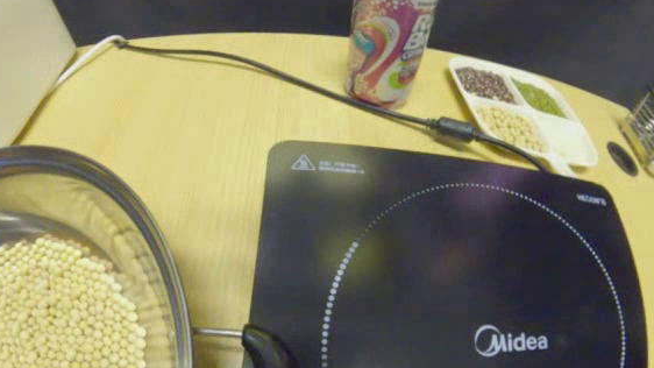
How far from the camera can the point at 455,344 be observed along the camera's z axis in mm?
172

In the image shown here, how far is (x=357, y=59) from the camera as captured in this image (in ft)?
1.029

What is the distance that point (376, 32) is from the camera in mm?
279

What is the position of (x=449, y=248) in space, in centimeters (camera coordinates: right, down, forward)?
(7.3, 3.9, 20.9)

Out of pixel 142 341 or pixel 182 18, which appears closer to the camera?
pixel 142 341

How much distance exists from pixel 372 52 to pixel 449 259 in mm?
195

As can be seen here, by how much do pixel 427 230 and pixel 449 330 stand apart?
0.218ft

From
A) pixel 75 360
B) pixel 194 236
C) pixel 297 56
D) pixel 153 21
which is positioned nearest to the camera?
pixel 75 360

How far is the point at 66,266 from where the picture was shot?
7.04 inches

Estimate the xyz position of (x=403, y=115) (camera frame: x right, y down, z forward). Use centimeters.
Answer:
(7.1, -7.0, 33.0)

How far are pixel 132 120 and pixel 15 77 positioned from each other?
0.135m

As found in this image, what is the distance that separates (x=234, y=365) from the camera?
18.2 centimetres

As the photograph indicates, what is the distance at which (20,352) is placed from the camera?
0.142 meters

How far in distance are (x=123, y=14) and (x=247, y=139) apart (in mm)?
348

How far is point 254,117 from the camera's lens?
1.044 feet

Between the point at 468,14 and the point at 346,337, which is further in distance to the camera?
the point at 468,14

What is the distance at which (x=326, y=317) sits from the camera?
0.175 metres

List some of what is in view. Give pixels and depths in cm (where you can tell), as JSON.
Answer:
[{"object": "cable", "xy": [454, 131]}, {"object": "induction cooktop", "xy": [447, 320], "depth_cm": 18.0}]
